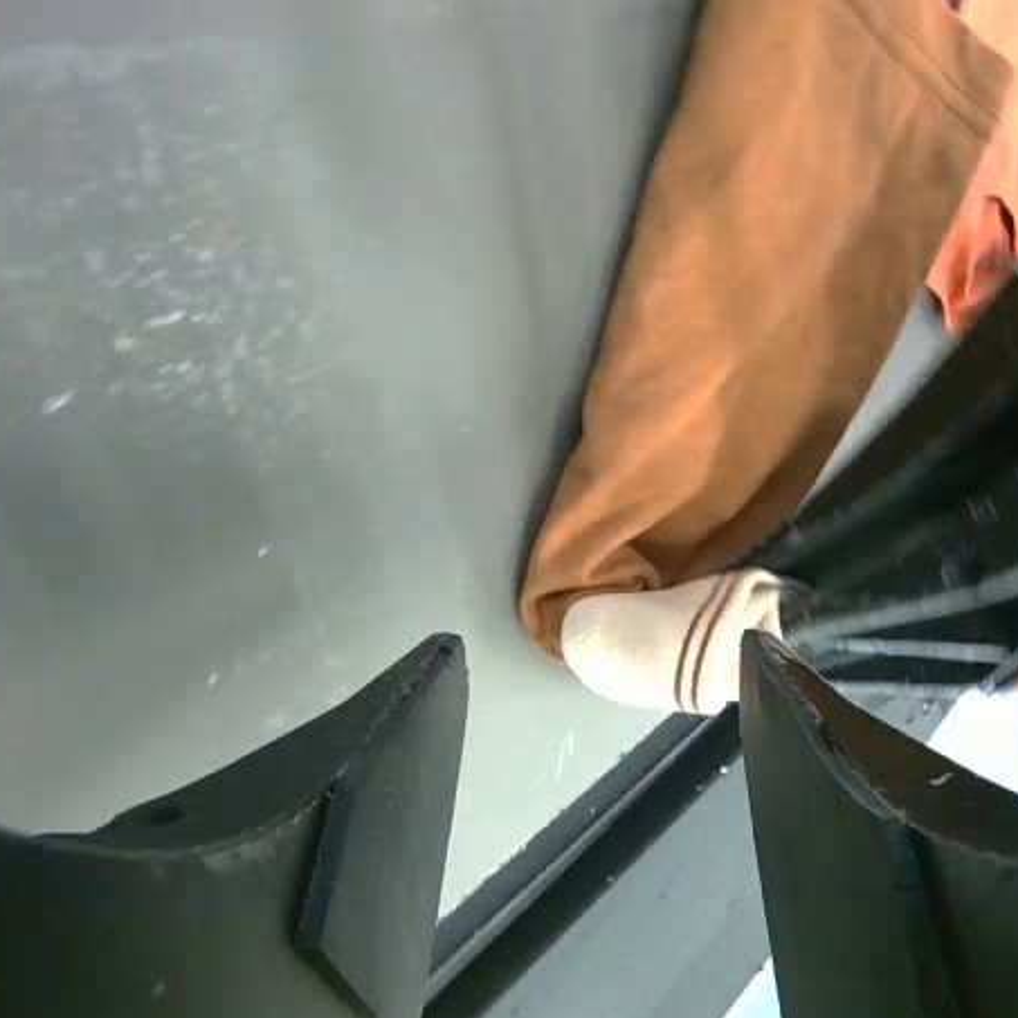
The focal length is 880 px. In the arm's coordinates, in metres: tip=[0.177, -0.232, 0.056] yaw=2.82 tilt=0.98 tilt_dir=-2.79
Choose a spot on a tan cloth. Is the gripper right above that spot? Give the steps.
Tan cloth: pixel (834, 122)
Where the gripper would land: (426, 587)
Error right in the picture ~ 0.092 m
Error up in the picture ~ 0.091 m
Picture right, in the arm's axes = (cos(yaw), sin(yaw)) = (cos(2.82), sin(2.82)) = (-0.949, 0.316)
Picture up, in the arm's axes = (-sin(yaw), cos(yaw)) = (-0.316, -0.949)
Move = error right * picture right + error up * picture up = 0.092 * (-0.949, 0.316) + 0.091 * (-0.316, -0.949) = (-0.116, -0.057) m
Goal = tip + move = (0.177, -0.232) + (-0.116, -0.057) = (0.061, -0.289) m
Distance to move = sqrt((-0.116)**2 + (-0.057)**2) = 0.129 m
Lined up (within 0.02 m)? 0.129 >= 0.02, so no
